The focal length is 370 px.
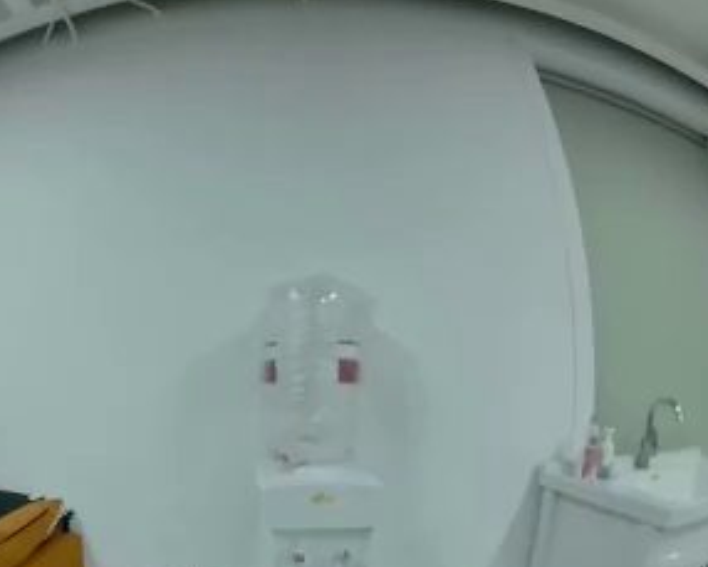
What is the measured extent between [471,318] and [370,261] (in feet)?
1.232

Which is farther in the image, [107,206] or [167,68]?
[167,68]

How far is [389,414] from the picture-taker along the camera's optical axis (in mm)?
1154

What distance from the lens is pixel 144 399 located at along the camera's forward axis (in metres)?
0.987

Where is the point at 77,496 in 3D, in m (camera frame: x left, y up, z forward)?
(0.861, -0.675, 0.839)

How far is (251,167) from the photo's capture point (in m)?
1.271

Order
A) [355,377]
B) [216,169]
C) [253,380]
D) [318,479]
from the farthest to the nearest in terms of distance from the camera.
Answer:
1. [216,169]
2. [253,380]
3. [355,377]
4. [318,479]

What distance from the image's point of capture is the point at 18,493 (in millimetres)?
764

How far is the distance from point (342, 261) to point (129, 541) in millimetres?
1161

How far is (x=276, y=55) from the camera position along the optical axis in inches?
56.29

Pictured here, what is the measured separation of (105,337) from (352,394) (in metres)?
0.803

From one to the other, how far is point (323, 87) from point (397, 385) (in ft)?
3.528

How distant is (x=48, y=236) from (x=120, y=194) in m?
0.309

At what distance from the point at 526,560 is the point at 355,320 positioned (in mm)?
1080

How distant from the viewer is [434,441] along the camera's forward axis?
1.166 meters

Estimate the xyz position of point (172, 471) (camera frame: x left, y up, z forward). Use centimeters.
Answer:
(53.1, -57.1, 94.7)

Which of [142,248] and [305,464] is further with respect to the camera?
[142,248]

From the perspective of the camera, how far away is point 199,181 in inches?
48.08

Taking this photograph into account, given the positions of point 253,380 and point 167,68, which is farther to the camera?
point 167,68

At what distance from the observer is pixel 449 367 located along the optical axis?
123.7 cm

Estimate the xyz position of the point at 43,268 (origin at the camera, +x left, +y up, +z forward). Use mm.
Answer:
(1044, 120, 1021)

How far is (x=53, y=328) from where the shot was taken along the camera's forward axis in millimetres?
973

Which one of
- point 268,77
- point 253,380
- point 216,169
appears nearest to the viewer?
point 253,380
